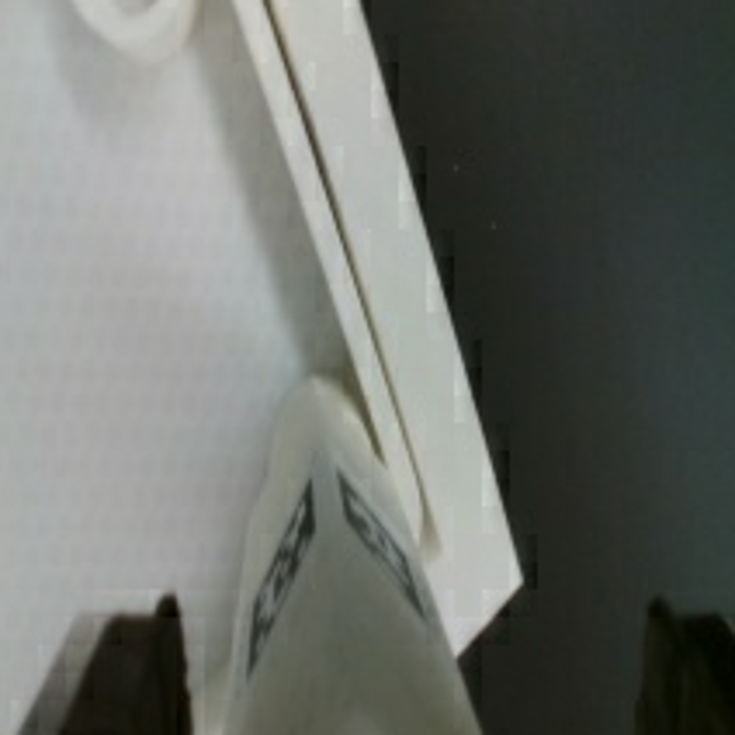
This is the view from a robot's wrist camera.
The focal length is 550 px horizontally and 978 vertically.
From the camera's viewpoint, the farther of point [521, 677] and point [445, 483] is point [521, 677].
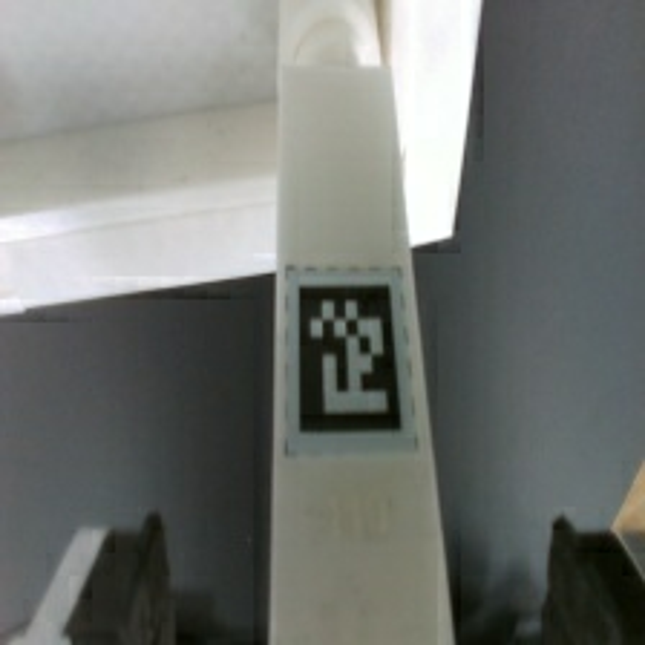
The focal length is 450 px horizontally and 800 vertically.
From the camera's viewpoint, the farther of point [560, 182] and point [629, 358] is point [629, 358].
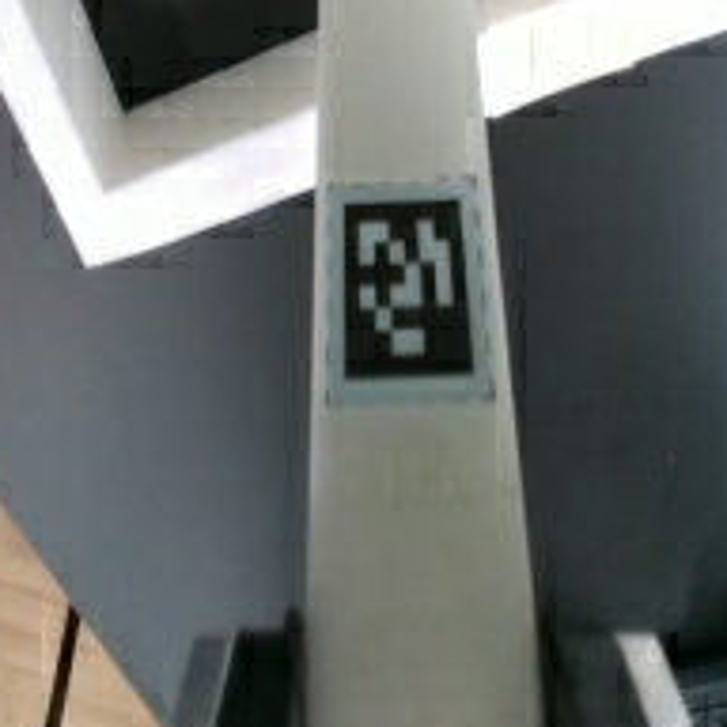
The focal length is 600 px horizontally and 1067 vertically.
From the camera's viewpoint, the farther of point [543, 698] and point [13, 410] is point [13, 410].
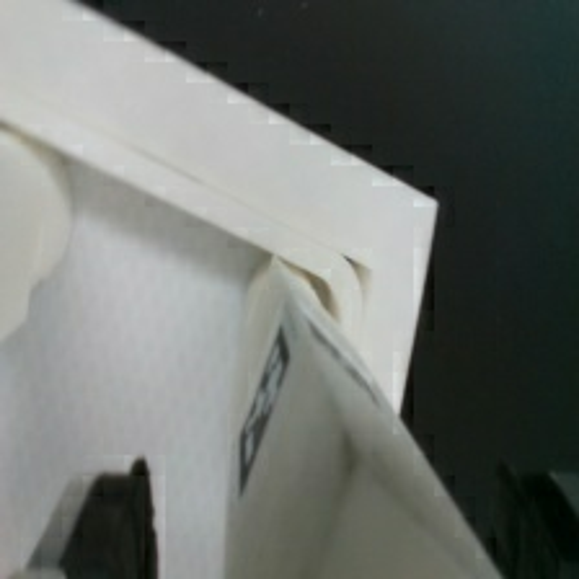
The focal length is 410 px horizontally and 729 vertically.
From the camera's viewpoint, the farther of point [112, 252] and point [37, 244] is point [112, 252].
